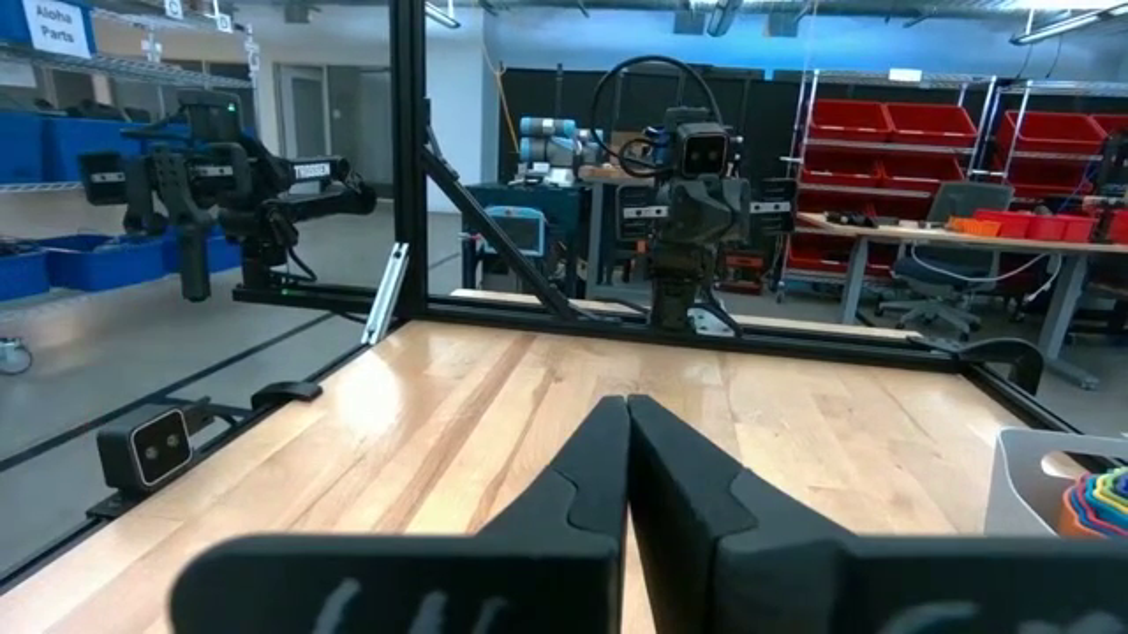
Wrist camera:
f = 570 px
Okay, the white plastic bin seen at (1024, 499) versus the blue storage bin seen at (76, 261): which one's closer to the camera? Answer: the white plastic bin
